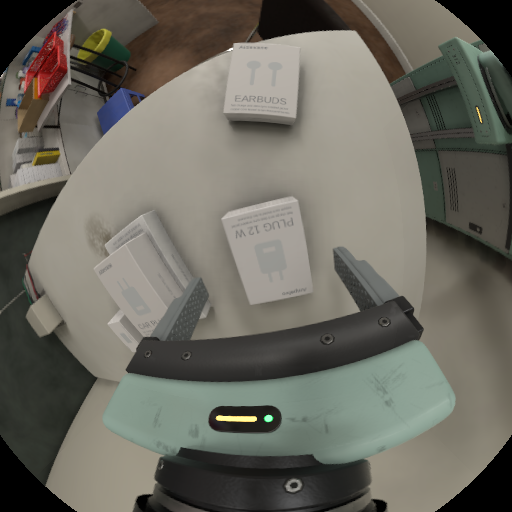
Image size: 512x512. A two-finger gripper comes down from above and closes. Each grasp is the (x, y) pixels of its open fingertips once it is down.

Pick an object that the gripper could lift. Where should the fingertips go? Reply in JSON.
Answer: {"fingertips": [[231, 257], [311, 240]]}

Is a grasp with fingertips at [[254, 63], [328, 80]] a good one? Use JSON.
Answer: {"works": false, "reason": "finger_hits_object"}

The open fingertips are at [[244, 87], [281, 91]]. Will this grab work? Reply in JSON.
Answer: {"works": false, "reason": "too_narrow"}

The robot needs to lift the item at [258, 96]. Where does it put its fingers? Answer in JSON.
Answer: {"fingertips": [[220, 83], [307, 89]]}

